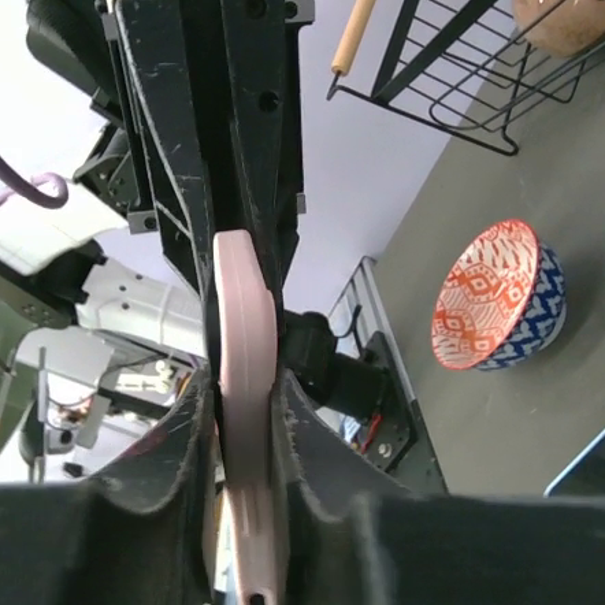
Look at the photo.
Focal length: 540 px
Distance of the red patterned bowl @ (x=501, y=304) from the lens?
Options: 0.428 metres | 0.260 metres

0.428 metres

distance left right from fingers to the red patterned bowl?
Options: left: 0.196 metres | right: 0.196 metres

right: 0.196 metres

